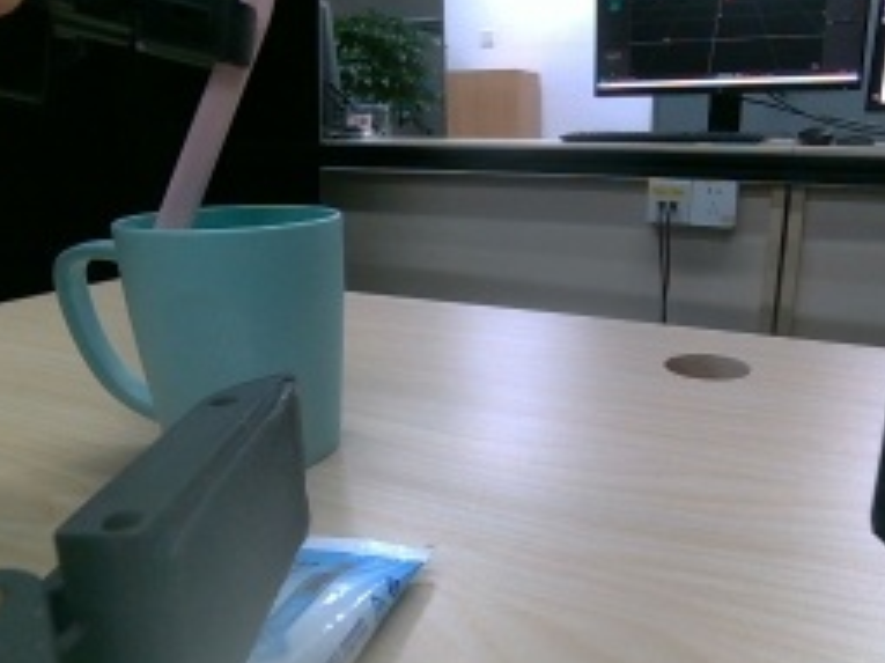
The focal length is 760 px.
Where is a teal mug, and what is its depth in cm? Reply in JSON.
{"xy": [234, 279], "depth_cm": 26.8}
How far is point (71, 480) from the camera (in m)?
0.302
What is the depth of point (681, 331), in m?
0.516
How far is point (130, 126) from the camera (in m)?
1.181
